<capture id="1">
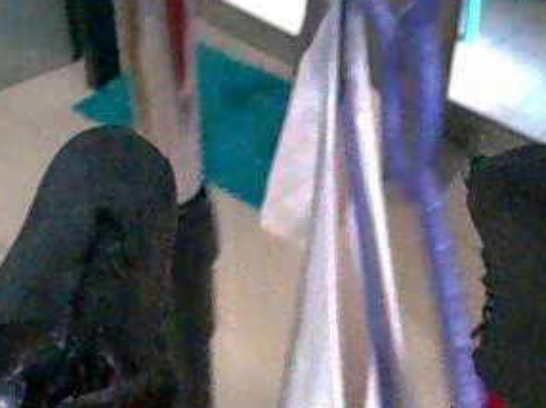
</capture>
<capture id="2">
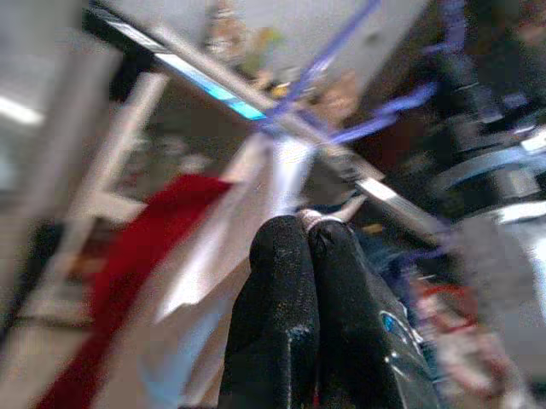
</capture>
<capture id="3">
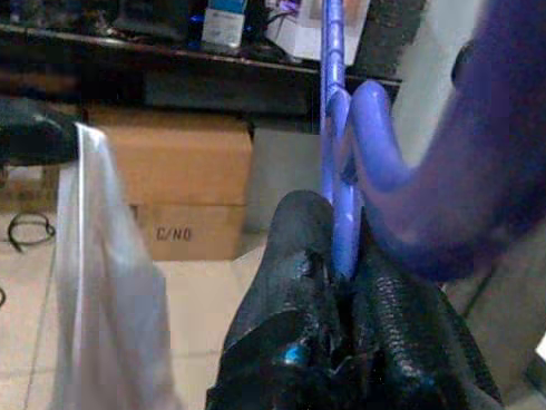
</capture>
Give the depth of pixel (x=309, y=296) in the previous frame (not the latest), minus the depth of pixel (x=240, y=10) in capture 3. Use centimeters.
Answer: -118.6
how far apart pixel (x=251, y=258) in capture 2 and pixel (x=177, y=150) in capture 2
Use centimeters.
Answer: 87.4
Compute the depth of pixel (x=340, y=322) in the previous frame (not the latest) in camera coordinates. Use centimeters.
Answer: 5.9
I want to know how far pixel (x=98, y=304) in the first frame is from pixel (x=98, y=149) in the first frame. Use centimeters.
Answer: 2.4
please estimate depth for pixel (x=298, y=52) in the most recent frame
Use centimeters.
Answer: 119.7
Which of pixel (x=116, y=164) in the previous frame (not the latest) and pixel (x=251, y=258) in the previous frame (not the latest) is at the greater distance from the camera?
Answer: pixel (x=116, y=164) in the previous frame (not the latest)
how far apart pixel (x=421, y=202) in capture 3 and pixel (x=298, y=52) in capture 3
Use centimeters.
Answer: 120.9
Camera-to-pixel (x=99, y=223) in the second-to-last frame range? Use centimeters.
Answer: 85.2
